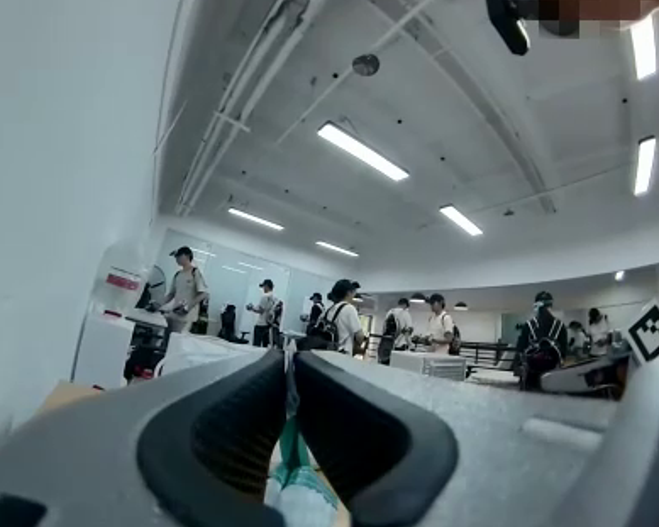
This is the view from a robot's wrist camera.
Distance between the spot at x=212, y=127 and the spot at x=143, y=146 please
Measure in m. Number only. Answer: 1.14
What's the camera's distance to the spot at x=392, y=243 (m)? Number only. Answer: 6.29
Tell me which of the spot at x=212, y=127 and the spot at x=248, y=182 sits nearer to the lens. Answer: spot at x=212, y=127
